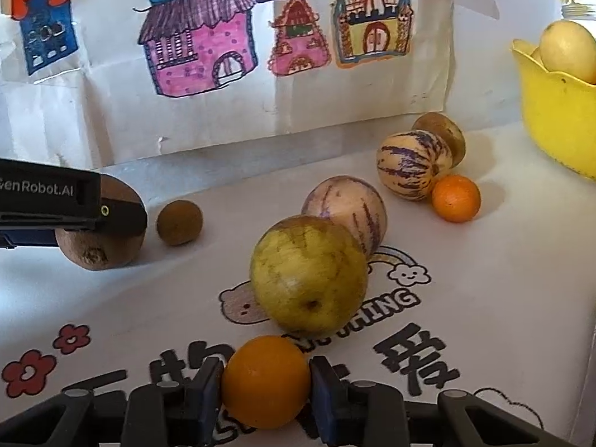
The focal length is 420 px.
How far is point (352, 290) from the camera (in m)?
0.164
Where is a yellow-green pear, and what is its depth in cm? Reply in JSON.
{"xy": [309, 274], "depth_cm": 16.0}
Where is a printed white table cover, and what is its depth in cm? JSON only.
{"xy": [127, 307], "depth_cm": 21.5}
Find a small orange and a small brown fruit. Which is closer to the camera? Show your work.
Small orange: pixel (264, 381), depth: about 12.4 cm
Small brown fruit: pixel (179, 223), depth: about 24.9 cm
Depths: 12.4 < 24.9
Closer to the camera: small orange
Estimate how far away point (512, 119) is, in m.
0.394
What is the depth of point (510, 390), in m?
0.155
